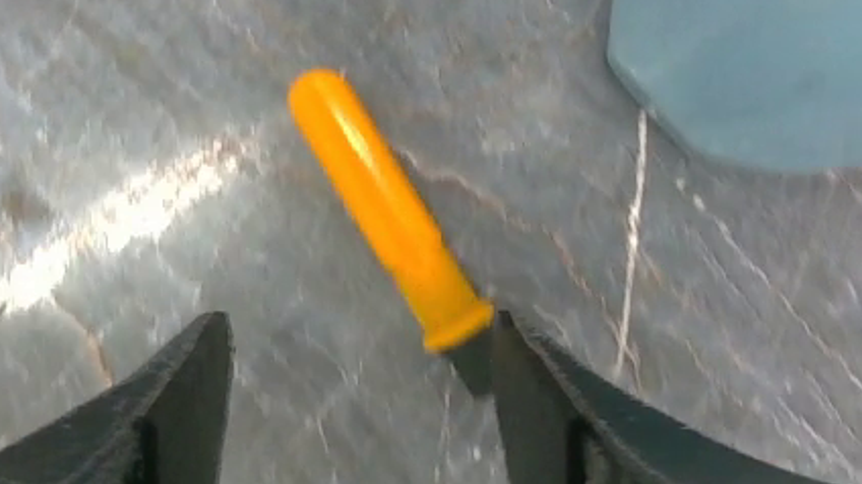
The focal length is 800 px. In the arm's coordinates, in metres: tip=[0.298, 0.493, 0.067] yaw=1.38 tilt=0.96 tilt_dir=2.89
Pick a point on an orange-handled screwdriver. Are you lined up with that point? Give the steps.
Orange-handled screwdriver: pixel (360, 165)
Spot straight below the gripper: (344, 322)
Error right in the image ~ 0.003 m
Error up in the image ~ 0.037 m
Image right, in the arm's axes = (cos(yaw), sin(yaw)) = (cos(1.38), sin(1.38)) = (0.190, 0.982)
Image up, in the arm's axes = (-sin(yaw), cos(yaw)) = (-0.982, 0.190)
Move = error right * image right + error up * image up = 0.003 * (0.190, 0.982) + 0.037 * (-0.982, 0.190) = (-0.036, 0.010) m
Target = tip + move = (0.298, 0.493) + (-0.036, 0.010) = (0.262, 0.503) m
Length of the move = sqrt((-0.036)**2 + 0.010**2) = 0.037 m
Lined up (within 0.02 m)? 0.037 >= 0.02, so no
